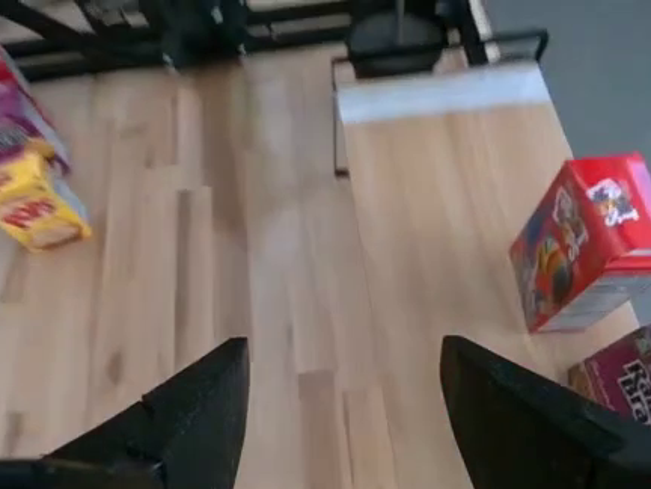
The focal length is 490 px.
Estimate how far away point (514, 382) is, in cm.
8.1
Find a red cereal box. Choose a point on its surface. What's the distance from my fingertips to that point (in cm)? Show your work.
Where the fingertips would meet: pixel (352, 355), depth ≈ 10.9 cm
Red cereal box: pixel (594, 249), depth ≈ 27.1 cm
Ahead = object depth − fingertip depth = 27.1 − 10.9 = 16.2 cm
Right of the fingertips ≈ 15.1 cm
Down from the fingertips ≈ -3.1 cm
Straight-line distance = √(ahead² + right² + down²) = √(16.2² + 15.1² + (-3.1)²) = 22.4 cm
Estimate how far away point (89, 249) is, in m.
0.597
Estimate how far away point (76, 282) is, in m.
0.579
